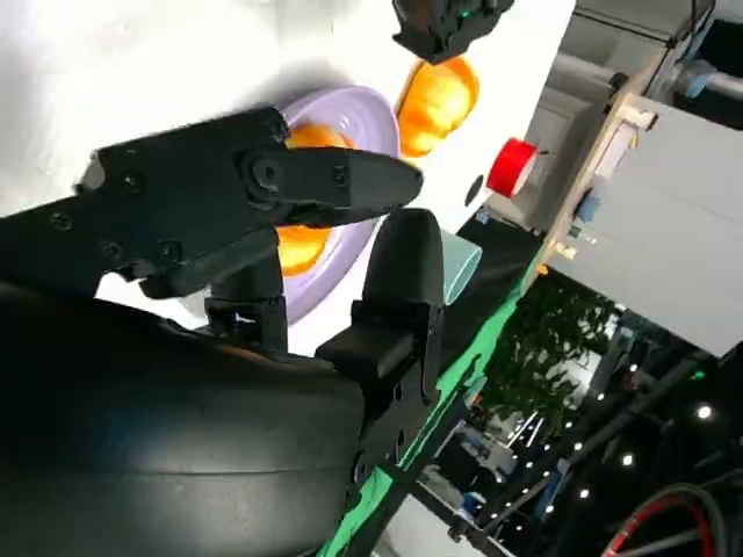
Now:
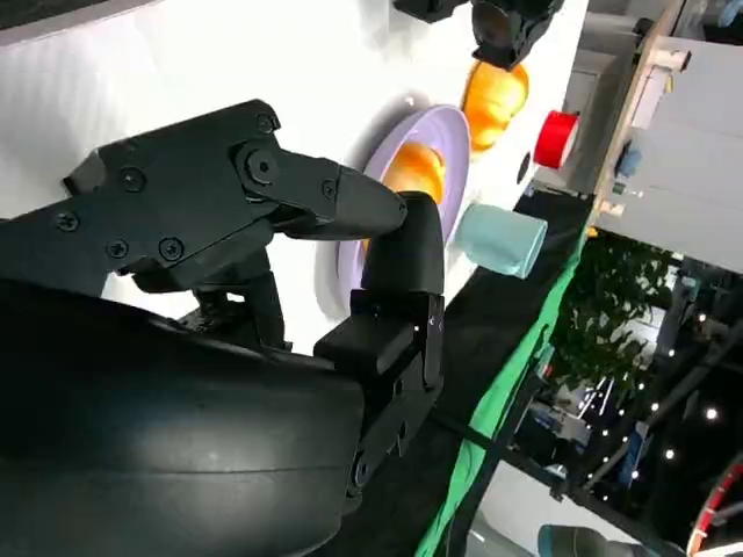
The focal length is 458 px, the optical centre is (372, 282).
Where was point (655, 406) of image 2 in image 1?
[578, 446]
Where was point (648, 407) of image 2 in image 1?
[571, 446]
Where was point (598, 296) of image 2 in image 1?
[541, 333]
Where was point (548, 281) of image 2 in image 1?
[488, 311]
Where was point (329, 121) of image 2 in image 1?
[198, 72]
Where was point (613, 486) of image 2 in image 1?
[528, 518]
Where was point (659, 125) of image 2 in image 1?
[621, 178]
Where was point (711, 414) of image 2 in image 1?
[627, 460]
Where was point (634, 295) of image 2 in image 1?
[574, 337]
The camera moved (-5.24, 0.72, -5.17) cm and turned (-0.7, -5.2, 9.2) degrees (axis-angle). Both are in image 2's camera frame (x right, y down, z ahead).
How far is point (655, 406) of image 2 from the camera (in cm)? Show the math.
Match in image 1: (578, 446)
Lens distortion: small
Corrected for the turn = (578, 446) rotated by (0.7, 5.2, -9.2) degrees = (654, 408)
Parallax in y = 408 - 406 = 2 px, too small to triangulate
Depth by eye ~ 498.6 cm
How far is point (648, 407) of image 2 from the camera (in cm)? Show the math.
Match in image 1: (571, 446)
Lens distortion: small
Corrected for the turn = (571, 446) rotated by (0.7, 5.2, -9.2) degrees = (646, 409)
Parallax in x = 646 - 648 = -2 px, too small to triangulate
Depth by eye ~ 502.3 cm
